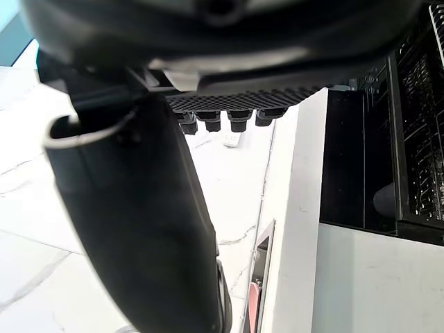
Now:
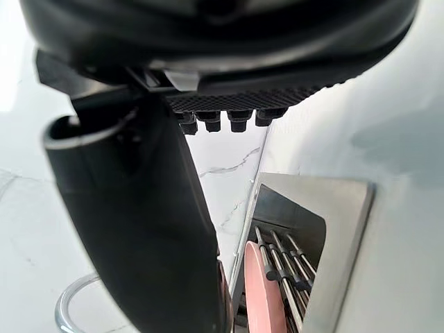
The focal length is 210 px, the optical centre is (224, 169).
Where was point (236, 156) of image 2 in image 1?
[239, 236]
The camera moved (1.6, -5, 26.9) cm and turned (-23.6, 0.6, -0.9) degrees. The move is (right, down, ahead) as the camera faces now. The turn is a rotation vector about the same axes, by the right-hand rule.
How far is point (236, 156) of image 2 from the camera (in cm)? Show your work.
Same point in image 1: (239, 236)
Lens distortion: small
Without the rotation = (239, 236) rotated by (23.6, -0.6, 0.9) degrees = (236, 147)
Parallax in y = 147 - 156 = -9 px, too small to triangulate
Depth ~ 53.7 cm
